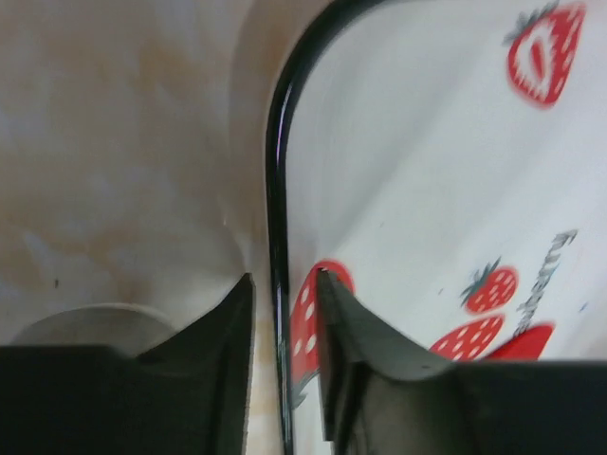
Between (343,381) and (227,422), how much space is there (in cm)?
2.8

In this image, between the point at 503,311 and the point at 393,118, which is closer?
the point at 393,118

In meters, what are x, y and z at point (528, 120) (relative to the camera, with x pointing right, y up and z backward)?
(0.090, 0.043, -0.165)

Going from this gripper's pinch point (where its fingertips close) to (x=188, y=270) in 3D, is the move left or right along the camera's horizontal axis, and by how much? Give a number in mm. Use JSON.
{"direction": "left", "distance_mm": 36}

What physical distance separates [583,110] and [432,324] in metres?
0.12

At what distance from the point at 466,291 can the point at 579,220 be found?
70 mm

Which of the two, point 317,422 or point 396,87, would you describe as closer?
point 396,87

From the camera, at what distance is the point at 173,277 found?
0.468 ft

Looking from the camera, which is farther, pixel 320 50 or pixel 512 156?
pixel 512 156

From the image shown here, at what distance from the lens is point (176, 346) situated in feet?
0.27

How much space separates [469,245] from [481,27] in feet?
0.31

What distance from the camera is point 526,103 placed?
0.16 metres

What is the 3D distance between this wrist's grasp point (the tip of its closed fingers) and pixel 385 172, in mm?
53

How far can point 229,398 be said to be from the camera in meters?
0.07

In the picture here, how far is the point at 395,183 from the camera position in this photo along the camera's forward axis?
15.7 centimetres

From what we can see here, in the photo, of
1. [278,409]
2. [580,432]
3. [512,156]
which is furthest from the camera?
[278,409]

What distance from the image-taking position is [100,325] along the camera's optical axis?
0.14 metres

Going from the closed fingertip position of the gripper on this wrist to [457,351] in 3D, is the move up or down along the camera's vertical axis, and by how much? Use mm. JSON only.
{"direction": "down", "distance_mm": 51}

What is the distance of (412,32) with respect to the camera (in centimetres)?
12.7

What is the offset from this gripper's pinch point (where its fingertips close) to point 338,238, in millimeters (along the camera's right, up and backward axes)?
(18, 15, -11)

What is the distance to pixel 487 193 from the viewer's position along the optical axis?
178mm

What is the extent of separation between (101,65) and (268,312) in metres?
0.10

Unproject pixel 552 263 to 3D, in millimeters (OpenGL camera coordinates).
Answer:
(135, -20, -225)

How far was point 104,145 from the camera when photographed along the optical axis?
11.1cm

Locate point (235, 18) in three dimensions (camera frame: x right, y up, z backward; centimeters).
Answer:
(-1.8, 5.5, -10.7)

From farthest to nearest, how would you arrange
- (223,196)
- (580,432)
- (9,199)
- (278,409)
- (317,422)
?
1. (317,422)
2. (278,409)
3. (223,196)
4. (9,199)
5. (580,432)
